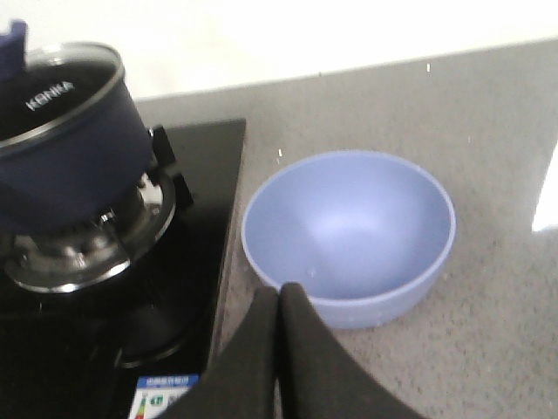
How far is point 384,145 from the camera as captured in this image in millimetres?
484

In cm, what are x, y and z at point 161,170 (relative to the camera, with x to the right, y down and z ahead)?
(-13.7, -3.4, 48.6)

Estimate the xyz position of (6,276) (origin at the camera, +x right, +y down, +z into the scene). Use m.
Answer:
(-0.266, 0.073, 0.415)

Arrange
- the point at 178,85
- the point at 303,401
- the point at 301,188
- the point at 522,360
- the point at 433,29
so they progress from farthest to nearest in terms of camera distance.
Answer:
the point at 178,85
the point at 433,29
the point at 301,188
the point at 522,360
the point at 303,401

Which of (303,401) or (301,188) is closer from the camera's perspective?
(303,401)

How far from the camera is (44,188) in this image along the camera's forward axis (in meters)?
0.325

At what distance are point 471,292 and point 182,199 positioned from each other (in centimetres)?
29.3

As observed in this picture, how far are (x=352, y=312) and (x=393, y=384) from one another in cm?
6.8

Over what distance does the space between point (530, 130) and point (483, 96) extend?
8.3 centimetres

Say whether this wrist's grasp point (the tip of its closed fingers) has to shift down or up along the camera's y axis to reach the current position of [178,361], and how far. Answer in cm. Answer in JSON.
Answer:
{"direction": "down", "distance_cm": 8.8}

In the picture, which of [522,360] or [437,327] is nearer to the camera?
[522,360]

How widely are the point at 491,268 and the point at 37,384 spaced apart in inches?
14.12

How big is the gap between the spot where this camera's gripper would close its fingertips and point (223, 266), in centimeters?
27.2

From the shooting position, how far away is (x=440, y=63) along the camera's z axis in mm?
592

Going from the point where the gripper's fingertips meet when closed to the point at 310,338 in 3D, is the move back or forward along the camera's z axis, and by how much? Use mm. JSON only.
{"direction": "back", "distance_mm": 32}

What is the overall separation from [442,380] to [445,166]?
8.94 inches

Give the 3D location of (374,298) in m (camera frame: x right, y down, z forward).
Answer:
(0.054, 0.057, 0.251)

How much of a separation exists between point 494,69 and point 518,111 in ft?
0.322

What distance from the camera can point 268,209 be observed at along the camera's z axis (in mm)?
347

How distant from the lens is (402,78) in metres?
0.578

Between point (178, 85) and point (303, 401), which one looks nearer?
point (303, 401)

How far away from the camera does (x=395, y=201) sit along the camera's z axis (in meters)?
0.354

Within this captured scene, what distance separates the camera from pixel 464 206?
0.393 meters

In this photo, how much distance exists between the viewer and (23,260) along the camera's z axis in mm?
418

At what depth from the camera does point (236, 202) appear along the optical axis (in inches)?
17.71

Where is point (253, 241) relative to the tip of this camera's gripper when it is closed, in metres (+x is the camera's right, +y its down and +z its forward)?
(-0.022, -0.001, 0.201)

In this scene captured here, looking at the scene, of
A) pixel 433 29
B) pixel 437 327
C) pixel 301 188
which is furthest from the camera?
pixel 433 29
